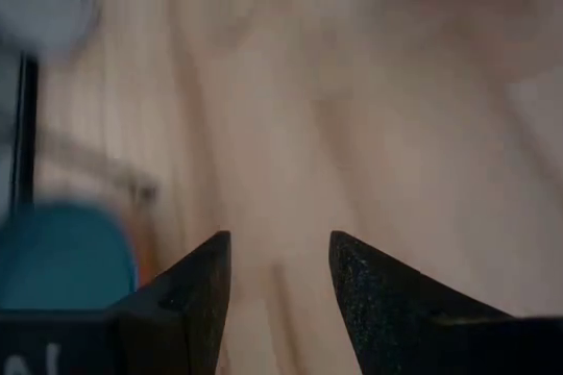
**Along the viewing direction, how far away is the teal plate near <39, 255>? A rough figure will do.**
about 29cm

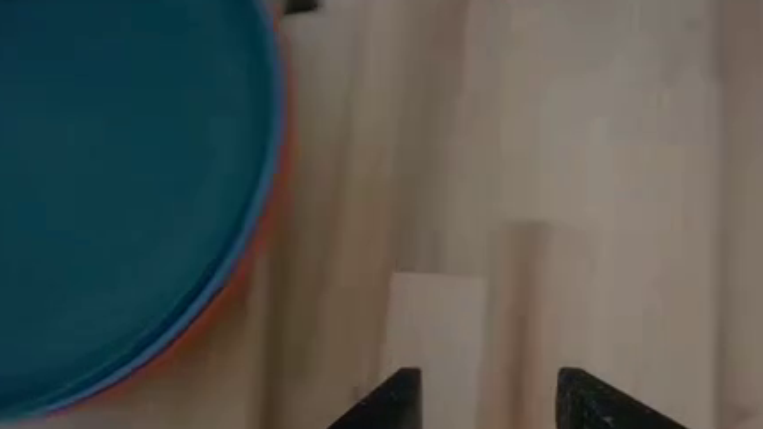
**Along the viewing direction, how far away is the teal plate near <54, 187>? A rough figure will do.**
about 19cm

